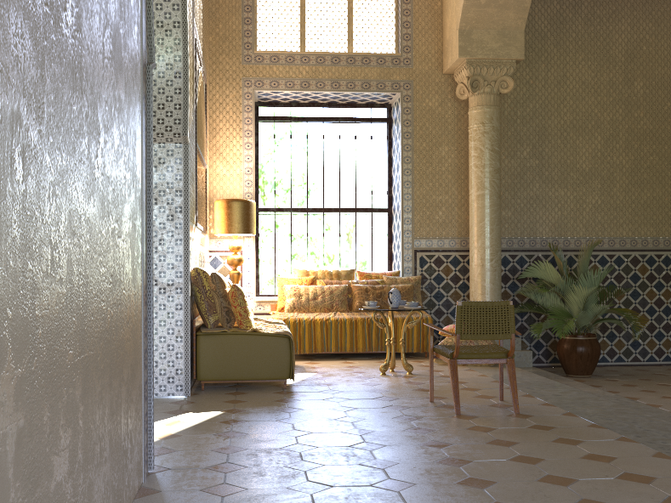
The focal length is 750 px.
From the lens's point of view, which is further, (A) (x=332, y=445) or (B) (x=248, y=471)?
(A) (x=332, y=445)

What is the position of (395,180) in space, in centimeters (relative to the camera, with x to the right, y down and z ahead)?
(120, -141, 1510)

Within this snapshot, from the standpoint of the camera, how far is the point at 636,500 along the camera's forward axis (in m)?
5.01

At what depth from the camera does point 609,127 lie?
1507cm

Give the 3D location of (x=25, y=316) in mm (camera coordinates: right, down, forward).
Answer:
(-1089, 229, 2615)

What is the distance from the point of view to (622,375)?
13.6 metres

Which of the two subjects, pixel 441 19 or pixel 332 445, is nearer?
pixel 332 445

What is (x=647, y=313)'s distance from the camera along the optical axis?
1505cm

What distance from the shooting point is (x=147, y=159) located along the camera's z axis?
18.8ft

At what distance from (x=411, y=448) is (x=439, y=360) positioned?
19.2 ft

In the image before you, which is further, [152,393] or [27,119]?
[152,393]

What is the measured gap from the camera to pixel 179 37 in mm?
9141

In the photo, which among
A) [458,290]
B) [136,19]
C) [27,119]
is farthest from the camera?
[458,290]

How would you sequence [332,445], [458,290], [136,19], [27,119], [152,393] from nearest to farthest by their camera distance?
[27,119], [136,19], [152,393], [332,445], [458,290]

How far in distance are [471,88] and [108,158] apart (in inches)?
416

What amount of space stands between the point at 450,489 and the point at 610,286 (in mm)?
9571

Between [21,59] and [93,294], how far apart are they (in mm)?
1443

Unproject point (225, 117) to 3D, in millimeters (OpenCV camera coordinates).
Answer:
(-2075, -2527, 14238)

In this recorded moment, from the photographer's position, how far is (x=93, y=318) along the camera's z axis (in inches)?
147

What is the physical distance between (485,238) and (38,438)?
11.7 metres

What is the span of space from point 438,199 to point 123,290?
1061 centimetres

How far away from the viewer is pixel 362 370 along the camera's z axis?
11.6 metres

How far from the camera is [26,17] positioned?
8.75 feet
